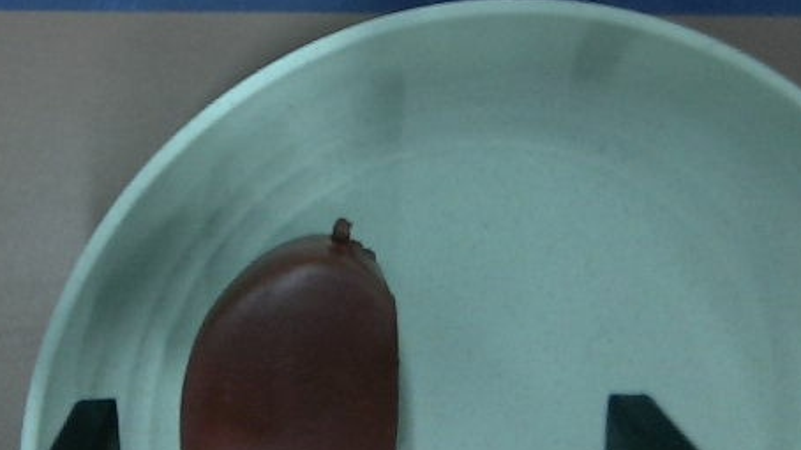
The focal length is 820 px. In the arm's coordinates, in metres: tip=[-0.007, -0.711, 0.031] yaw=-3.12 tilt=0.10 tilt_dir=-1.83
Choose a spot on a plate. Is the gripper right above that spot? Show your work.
Plate: at (600, 205)
Where the gripper would land: (357, 417)
Gap right in the image: about 0.059 m
Gap up in the image: about 0.039 m
Image right, in the arm's axes = (cos(yaw), sin(yaw)) = (cos(-3.12), sin(-3.12)) = (-1.000, -0.022)
Image up, in the arm's axes = (-sin(yaw), cos(yaw)) = (0.022, -1.000)
Move = gap right * image right + gap up * image up = 0.059 * (-1.000, -0.022) + 0.039 * (0.022, -1.000) = (-0.058, -0.040) m
Target = tip + move = (-0.007, -0.711) + (-0.058, -0.040) = (-0.065, -0.751) m
Length of the move = sqrt((-0.058)^2 + (-0.040)^2) = 0.070 m
Lined up (within 0.02 m)? 0.070 >= 0.02, so no
